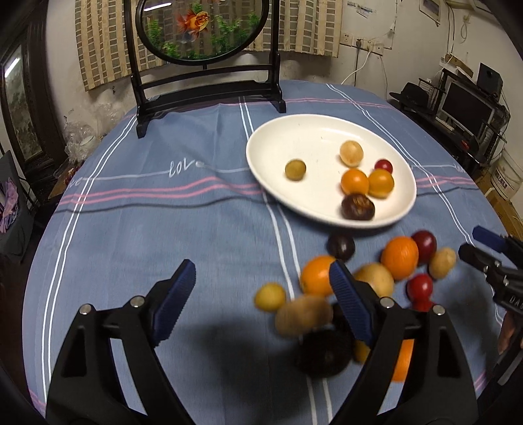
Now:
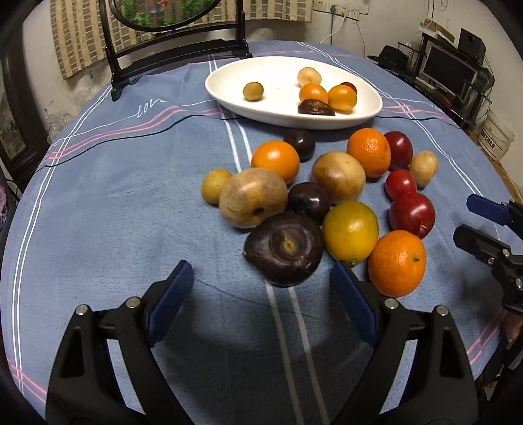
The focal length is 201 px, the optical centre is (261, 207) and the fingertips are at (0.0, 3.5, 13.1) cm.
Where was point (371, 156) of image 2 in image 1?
[402, 268]
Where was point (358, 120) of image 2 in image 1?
[395, 220]
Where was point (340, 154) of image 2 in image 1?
[377, 270]
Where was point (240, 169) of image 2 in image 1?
[287, 274]
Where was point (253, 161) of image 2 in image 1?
[302, 277]
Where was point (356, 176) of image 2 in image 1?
[387, 291]
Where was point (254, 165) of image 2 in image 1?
[304, 283]
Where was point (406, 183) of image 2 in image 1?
[425, 288]
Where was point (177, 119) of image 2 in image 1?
[217, 197]
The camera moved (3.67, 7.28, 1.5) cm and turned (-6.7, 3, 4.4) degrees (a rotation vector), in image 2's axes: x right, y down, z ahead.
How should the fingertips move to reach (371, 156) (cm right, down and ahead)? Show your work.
Same point in image 1: (402, 268)
Lens distortion: too large to triangulate
Depth by eye ≈ 14.8 cm
Right of the camera ≈ 9.3 cm
Down from the camera ≈ -4.3 cm
From the fingertips = (right, down, depth) - fingertips = (9.3, -4.3, 14.8) - (0.0, 3.5, 13.1) = (9.3, -7.8, 1.7) cm
Between the fingers? no
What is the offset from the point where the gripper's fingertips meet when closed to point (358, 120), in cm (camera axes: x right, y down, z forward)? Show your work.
Same point in image 1: (395, 220)
Lens distortion: too large to triangulate
Depth by eye ≈ 18.1 cm
Right of the camera ≈ 10.3 cm
Down from the camera ≈ -9.2 cm
From the fingertips = (right, down, depth) - fingertips = (10.3, -9.2, 18.1) - (0.0, 3.5, 13.1) = (10.3, -12.7, 5.0) cm
Between the fingers? no
